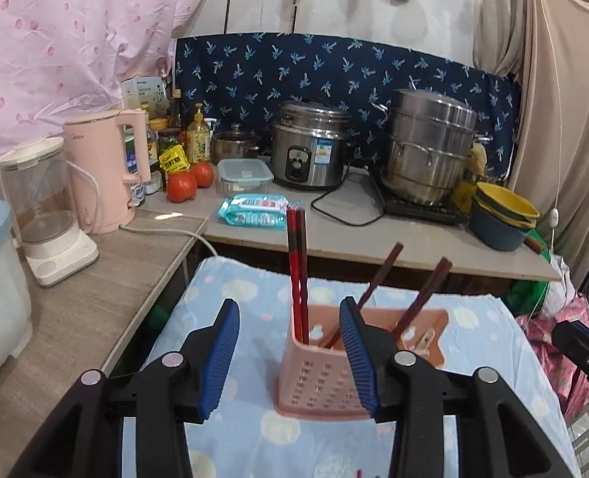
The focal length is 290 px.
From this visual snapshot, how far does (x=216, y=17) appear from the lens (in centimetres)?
92.0

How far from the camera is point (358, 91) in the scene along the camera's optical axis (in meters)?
0.963

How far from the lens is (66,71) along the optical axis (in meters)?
0.434

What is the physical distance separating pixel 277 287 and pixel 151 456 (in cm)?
47.9

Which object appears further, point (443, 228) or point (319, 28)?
point (319, 28)

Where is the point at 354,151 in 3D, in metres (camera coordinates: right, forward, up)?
(0.247, 1.125, 0.360)

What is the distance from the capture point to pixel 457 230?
2.602 ft

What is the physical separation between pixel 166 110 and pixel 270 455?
1.179 meters

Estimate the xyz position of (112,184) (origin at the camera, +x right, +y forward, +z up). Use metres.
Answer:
(-0.370, 0.494, 0.109)

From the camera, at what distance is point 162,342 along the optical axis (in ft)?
1.236

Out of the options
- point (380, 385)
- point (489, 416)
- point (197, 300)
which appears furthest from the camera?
point (197, 300)

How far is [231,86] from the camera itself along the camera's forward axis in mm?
1009

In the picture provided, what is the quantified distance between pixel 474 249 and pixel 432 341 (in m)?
0.521

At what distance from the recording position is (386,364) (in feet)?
0.249

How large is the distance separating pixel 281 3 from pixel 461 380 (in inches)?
51.17

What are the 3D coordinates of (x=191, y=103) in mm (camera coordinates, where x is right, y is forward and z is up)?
(-427, 1042, 560)

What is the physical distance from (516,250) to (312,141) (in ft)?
2.467

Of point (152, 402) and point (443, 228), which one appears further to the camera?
point (443, 228)

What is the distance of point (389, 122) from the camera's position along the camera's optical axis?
765mm

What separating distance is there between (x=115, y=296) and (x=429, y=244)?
0.714 m

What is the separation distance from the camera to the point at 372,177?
3.272ft

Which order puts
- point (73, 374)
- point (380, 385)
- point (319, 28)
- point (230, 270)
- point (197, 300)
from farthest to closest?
point (319, 28)
point (230, 270)
point (197, 300)
point (73, 374)
point (380, 385)

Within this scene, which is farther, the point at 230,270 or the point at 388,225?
the point at 388,225
